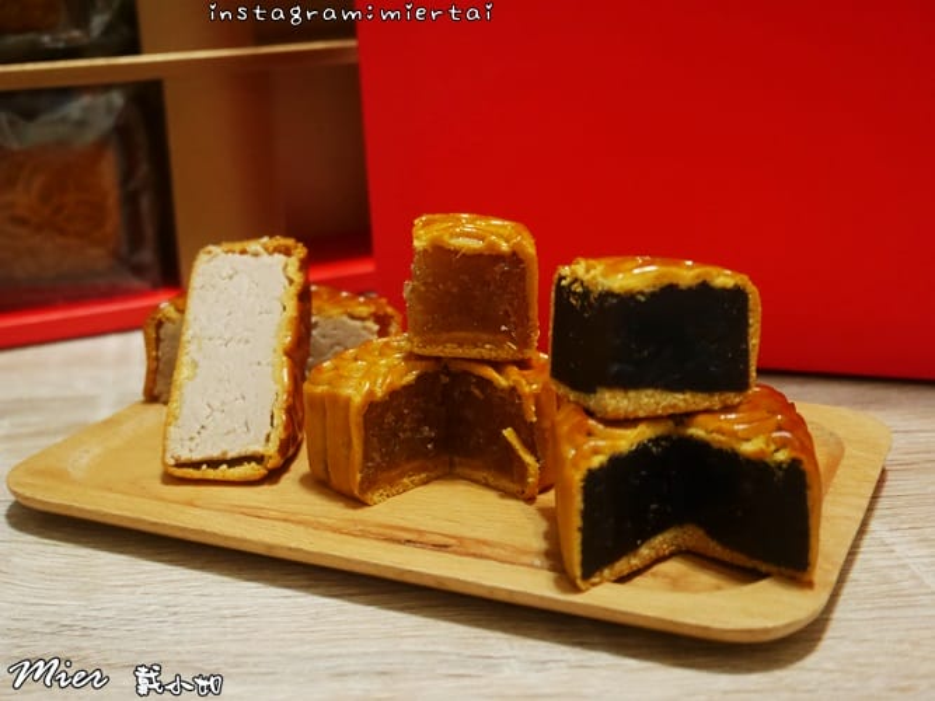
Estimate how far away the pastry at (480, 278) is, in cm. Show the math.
Endpoints: (470, 213), (470, 359)
Actual size ~ 4.6 cm
Size in pixels = 359 - 213 = 146 px
Focal length ~ 1350 px
Depth = focal length * actual size / size in pixels = 1350 * 4.6 / 146 = 42.5 cm
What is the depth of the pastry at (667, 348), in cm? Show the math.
Endpoints: (550, 335), (760, 335)
Actual size ~ 5.9 cm
Size in pixels = 760 - 550 = 210 px
Depth = focal length * actual size / size in pixels = 1350 * 5.9 / 210 = 37.9 cm
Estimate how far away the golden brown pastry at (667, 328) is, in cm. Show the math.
Endpoints: (550, 335), (760, 335)
Actual size ~ 5.9 cm
Size in pixels = 760 - 550 = 210 px
Depth = focal length * actual size / size in pixels = 1350 * 5.9 / 210 = 37.9 cm
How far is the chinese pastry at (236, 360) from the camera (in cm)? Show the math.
Endpoints: (252, 239), (230, 483)
Actual size ~ 8.1 cm
Size in pixels = sqrt((252 - 230)**2 + (483 - 239)**2) = 245 px
Depth = focal length * actual size / size in pixels = 1350 * 8.1 / 245 = 44.6 cm
